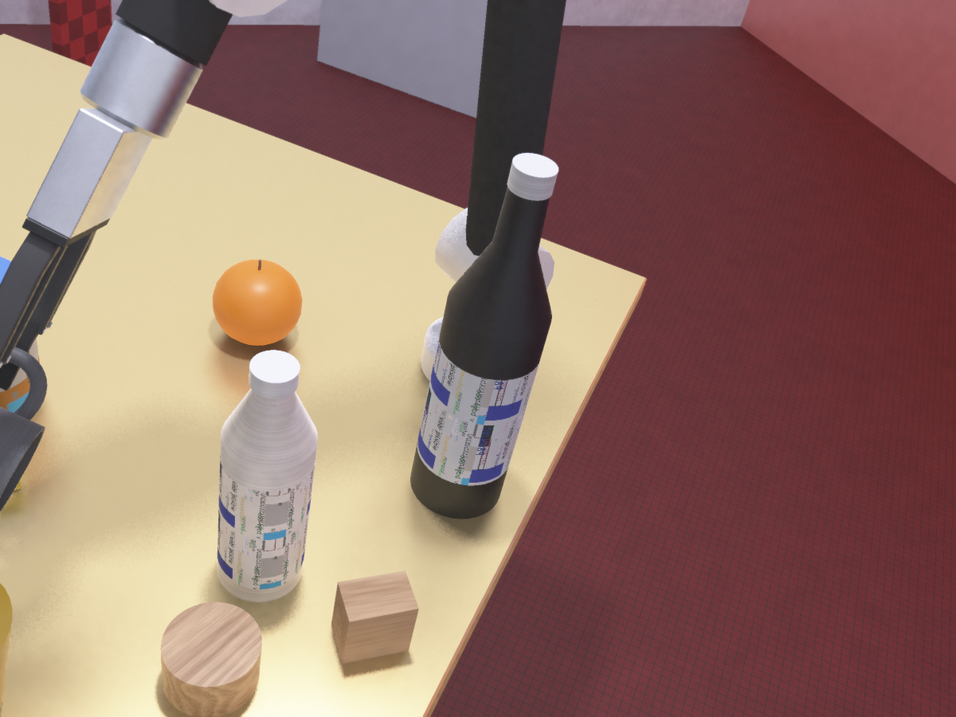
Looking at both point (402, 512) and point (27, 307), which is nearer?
point (27, 307)

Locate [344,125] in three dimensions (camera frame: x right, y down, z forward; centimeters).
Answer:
(-39.2, -68.5, 293.0)

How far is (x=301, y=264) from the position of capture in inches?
40.02

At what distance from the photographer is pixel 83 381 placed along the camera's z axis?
0.836m

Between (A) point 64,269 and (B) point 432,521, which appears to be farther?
(B) point 432,521

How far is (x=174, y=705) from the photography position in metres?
0.632

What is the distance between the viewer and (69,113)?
1.157 m

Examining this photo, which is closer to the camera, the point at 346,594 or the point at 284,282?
the point at 346,594

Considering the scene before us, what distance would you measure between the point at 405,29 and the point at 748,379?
152.3 centimetres

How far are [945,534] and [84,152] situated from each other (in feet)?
6.577

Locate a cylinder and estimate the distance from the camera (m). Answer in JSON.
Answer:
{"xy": [210, 659], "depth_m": 0.624}

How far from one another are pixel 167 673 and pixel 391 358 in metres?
0.387

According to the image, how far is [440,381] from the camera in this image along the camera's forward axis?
0.728 m

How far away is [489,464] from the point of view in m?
0.761

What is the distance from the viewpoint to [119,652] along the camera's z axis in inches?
25.81

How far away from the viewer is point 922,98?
11.432 ft

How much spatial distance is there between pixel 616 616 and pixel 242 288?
3.681ft

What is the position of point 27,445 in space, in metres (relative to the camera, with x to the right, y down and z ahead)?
(-0.265, 0.051, 0.586)
